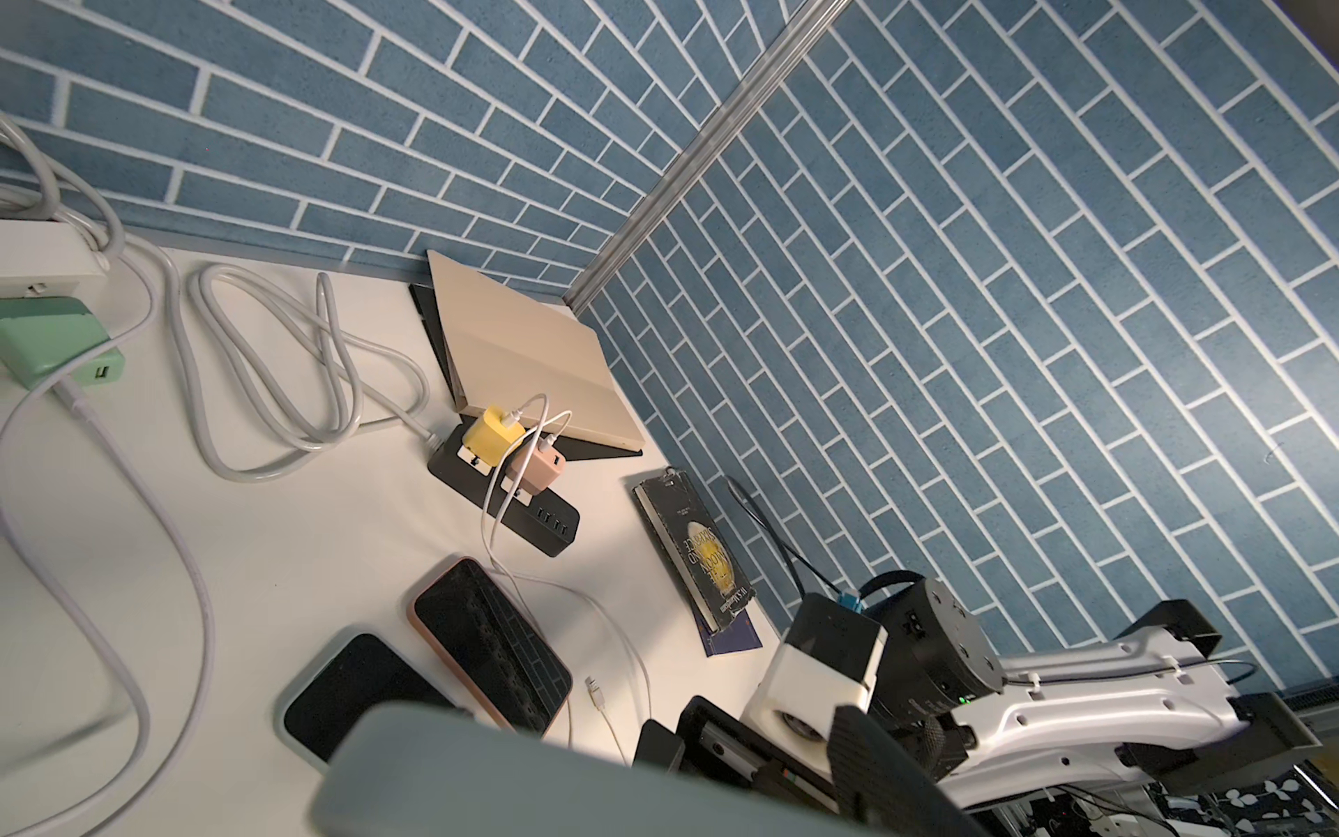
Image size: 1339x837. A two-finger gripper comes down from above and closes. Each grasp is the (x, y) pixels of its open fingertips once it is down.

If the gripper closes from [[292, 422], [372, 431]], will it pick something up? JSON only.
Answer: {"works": false, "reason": "off_balance"}

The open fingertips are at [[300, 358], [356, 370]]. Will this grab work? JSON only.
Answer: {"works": true}

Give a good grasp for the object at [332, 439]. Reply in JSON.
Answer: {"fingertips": [[298, 370], [365, 380]]}

